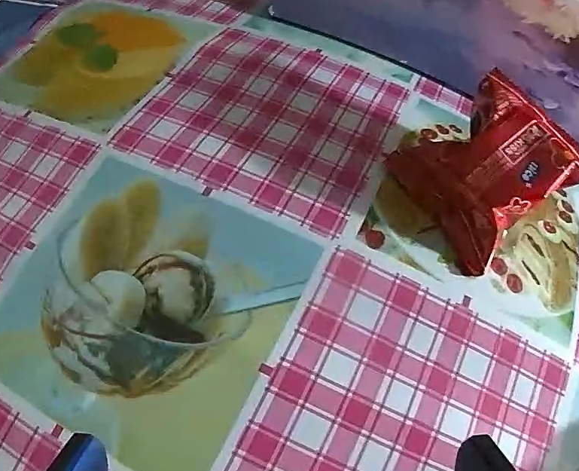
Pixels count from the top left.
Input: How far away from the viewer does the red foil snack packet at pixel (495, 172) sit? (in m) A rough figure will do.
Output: 0.18
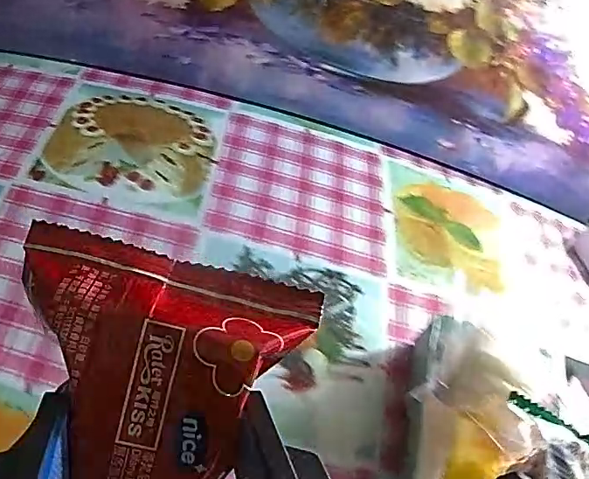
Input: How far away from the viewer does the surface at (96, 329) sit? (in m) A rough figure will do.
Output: 0.11
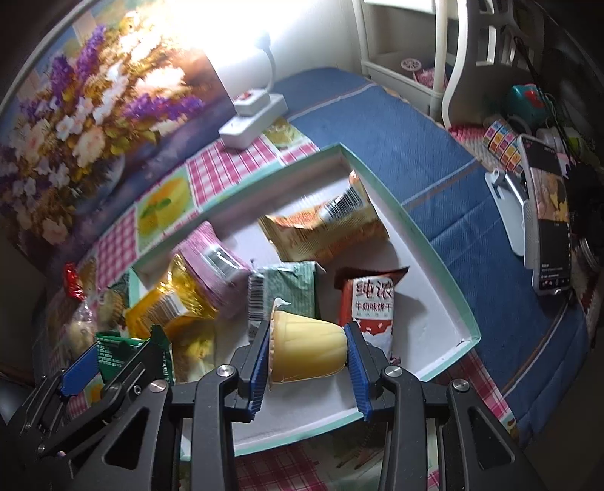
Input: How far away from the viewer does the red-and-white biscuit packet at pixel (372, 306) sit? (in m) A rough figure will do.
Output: 0.16
